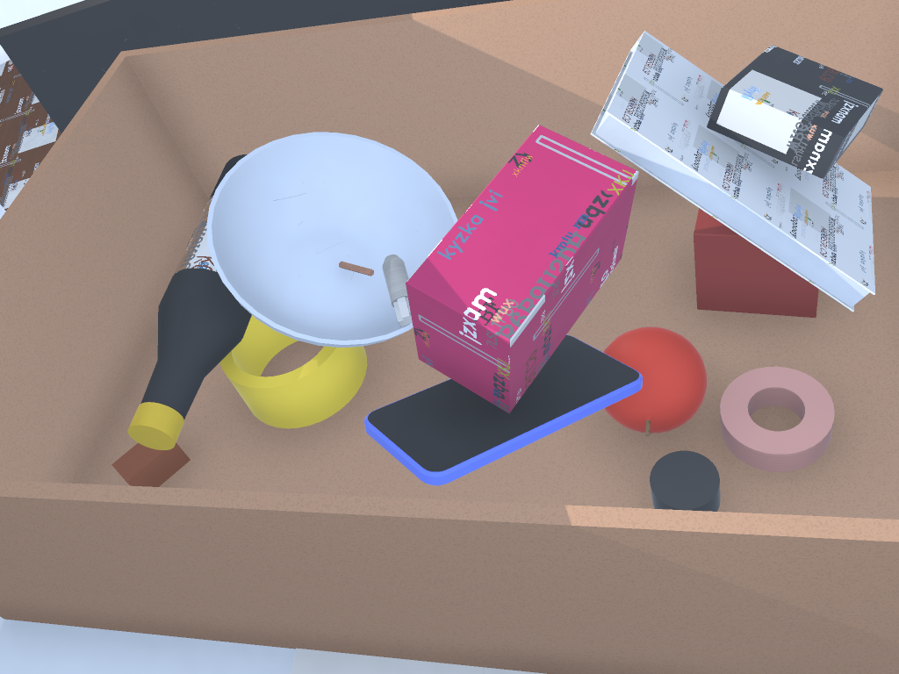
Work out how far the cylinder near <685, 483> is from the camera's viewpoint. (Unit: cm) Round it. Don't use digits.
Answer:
fifty-one centimetres
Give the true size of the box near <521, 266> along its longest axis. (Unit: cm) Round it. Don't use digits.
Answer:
fourteen centimetres
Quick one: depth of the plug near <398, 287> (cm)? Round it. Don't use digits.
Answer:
fifty-five centimetres
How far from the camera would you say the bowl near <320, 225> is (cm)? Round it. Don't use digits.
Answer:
sixty-two centimetres
